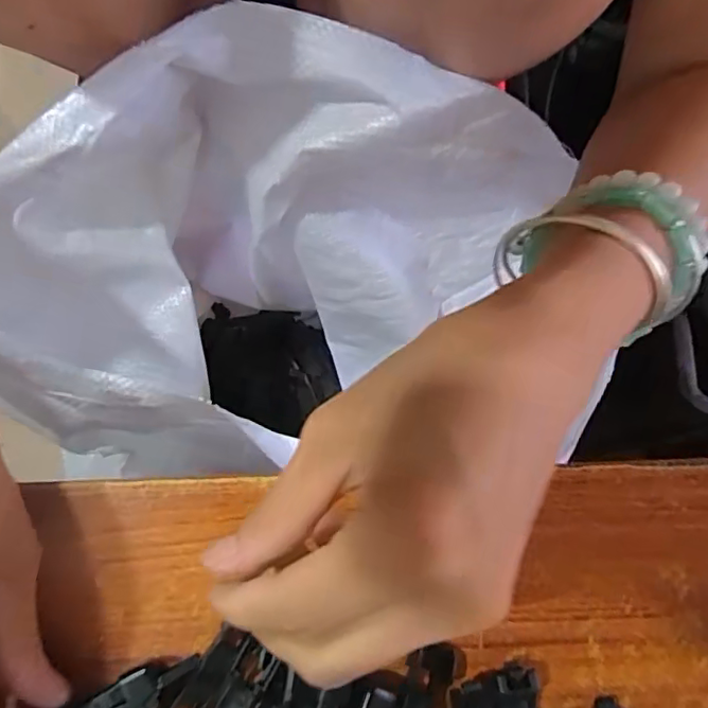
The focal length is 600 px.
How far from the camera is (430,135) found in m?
0.291

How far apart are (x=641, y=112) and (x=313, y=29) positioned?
139 millimetres

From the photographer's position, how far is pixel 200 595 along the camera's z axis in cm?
20.7

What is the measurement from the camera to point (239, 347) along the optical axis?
48.1 cm

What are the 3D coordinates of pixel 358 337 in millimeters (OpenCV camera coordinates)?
(2, -10, 412)

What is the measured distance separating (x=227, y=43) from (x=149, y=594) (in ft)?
0.750

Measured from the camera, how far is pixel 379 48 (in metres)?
0.262

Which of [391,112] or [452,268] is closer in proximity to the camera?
[391,112]

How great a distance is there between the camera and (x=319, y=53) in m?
0.259

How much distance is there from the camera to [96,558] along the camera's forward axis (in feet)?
0.677

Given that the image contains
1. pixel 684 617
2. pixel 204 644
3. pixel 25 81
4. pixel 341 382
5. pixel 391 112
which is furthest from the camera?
pixel 25 81

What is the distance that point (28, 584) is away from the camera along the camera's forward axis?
0.588 feet

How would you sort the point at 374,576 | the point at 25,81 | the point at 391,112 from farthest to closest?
the point at 25,81 → the point at 391,112 → the point at 374,576

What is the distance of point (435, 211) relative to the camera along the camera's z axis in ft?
1.120

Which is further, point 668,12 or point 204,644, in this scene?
point 668,12

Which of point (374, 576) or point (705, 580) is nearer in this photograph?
point (374, 576)

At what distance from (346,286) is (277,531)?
0.226 m

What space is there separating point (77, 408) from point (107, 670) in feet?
0.417

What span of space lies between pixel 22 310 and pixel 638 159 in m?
0.316

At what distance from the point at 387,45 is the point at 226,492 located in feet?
0.642

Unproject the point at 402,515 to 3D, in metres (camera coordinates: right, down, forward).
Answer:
(0.010, 0.036, 0.131)

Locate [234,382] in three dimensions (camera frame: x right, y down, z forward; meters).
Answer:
(-0.097, 0.023, 0.473)

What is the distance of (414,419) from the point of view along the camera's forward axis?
144mm
